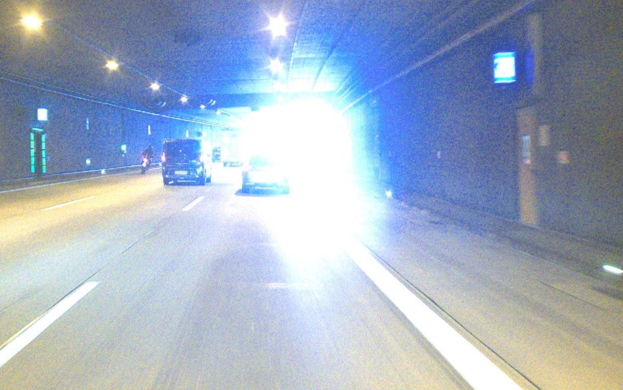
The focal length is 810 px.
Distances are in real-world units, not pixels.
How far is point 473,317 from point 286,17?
16.3 meters

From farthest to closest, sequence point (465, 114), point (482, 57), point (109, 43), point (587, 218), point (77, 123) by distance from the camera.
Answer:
point (77, 123)
point (109, 43)
point (465, 114)
point (482, 57)
point (587, 218)

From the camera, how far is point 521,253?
42.4 ft

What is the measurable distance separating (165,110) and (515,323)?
66.1 m

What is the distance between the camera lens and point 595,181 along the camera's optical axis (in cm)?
1311

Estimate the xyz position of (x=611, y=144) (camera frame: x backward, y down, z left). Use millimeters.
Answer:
(-12458, -727, -4500)

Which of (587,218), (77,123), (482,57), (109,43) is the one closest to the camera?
(587,218)

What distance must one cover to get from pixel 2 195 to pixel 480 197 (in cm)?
1653

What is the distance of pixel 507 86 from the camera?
52.9ft

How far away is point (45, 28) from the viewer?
22983 mm

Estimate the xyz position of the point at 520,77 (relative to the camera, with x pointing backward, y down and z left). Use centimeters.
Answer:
(-1609, -221, -410)

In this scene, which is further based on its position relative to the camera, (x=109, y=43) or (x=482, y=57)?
(x=109, y=43)

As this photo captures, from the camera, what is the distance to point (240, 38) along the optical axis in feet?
87.4

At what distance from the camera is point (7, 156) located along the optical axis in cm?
3338

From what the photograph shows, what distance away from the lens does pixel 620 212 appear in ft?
40.4

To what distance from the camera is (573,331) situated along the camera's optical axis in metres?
7.24

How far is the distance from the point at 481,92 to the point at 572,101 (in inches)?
221

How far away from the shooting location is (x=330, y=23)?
24.2 m

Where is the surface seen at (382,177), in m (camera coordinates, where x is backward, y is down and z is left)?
(-36.97, -0.76, -3.19)

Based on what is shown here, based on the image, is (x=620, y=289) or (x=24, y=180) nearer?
(x=620, y=289)

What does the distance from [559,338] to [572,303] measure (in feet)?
5.85

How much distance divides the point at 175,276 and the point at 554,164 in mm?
7835

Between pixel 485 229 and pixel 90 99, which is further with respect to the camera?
pixel 90 99
